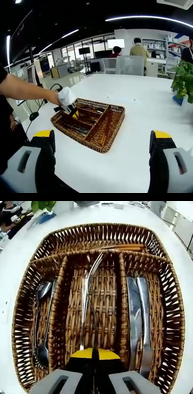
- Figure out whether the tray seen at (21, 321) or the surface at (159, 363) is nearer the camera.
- The surface at (159, 363).
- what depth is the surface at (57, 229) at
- About 26.0 cm.
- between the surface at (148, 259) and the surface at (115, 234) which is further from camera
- The surface at (115, 234).
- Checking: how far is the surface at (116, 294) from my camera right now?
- About 14.1 cm.
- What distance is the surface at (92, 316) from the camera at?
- About 13.5 cm.
